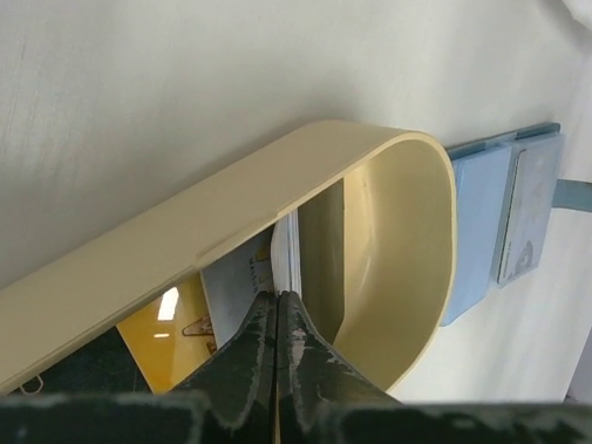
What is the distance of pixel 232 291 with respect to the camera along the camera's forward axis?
0.548 ft

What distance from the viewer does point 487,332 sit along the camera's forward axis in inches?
14.62

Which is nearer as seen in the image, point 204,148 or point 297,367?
point 297,367

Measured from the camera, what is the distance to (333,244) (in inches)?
8.13

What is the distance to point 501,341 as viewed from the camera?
39.8 cm

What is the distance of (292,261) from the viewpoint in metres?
0.168

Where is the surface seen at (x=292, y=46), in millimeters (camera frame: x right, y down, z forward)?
(-1, -59, 173)

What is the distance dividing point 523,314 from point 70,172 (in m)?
0.387

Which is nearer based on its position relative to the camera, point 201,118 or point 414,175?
point 201,118

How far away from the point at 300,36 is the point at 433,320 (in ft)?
0.402

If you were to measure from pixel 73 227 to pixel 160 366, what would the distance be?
0.052 metres

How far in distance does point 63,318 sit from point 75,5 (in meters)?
0.075

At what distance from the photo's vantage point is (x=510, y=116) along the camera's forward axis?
30.0 cm

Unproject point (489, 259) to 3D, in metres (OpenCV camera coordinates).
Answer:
(0.117, 0.023, 0.308)

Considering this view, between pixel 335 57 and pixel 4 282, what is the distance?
0.132 m

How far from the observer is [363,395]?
0.076 metres

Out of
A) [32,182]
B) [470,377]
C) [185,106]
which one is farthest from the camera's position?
[470,377]

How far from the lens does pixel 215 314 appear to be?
165 mm

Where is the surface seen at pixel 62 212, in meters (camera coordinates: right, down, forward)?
(-0.062, -0.002, 0.133)

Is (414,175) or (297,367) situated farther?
(414,175)

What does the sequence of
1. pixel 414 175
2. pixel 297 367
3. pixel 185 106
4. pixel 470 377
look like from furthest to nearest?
pixel 470 377 → pixel 414 175 → pixel 185 106 → pixel 297 367

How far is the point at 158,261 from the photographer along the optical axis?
0.382 feet

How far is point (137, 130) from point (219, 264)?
0.048 m
